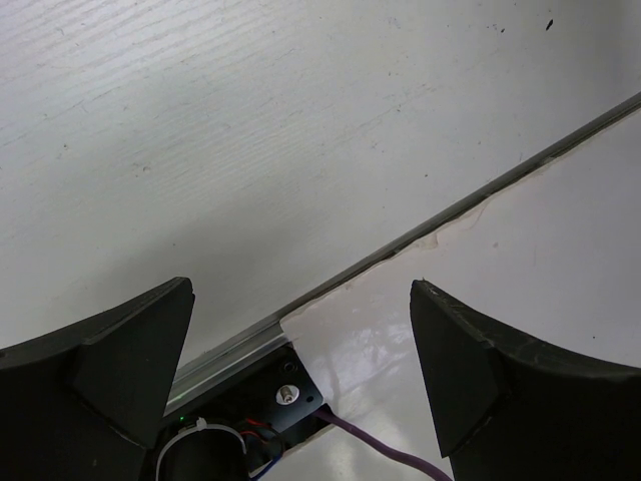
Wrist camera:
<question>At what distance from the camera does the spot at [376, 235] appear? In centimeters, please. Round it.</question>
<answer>That's 30 cm.</answer>
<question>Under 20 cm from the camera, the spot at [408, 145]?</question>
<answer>nope</answer>
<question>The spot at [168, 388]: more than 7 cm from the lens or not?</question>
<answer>yep</answer>
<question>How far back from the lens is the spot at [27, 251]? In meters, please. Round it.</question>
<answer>Estimated at 0.22 m.</answer>
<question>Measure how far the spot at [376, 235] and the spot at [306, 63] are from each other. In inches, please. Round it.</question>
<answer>Close to 5 in.</answer>
